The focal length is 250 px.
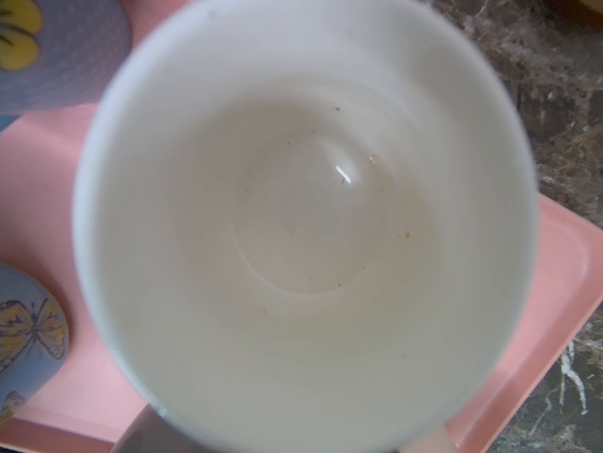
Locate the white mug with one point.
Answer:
(308, 236)

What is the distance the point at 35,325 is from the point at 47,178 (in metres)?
0.07

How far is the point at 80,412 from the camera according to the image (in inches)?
7.19

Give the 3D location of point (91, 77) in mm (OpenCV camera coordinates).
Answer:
(-81, -54, 104)

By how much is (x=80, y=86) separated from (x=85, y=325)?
5.20 inches

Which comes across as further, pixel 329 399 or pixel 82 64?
pixel 82 64

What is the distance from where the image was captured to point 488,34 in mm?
123

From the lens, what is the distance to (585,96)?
13.0cm

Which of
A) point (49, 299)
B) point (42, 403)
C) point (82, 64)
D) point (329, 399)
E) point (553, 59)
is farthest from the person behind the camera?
point (42, 403)

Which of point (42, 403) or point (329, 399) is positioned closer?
point (329, 399)

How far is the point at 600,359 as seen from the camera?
0.18 m

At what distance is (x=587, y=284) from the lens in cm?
15.0

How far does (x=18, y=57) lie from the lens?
0.232ft

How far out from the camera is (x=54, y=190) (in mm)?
142

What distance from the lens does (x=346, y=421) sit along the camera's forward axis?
0.06 m

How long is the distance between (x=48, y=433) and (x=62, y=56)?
0.23 m

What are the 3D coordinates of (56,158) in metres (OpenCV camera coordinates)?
(-0.124, -0.032, 0.138)

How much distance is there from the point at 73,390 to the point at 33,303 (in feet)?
0.24
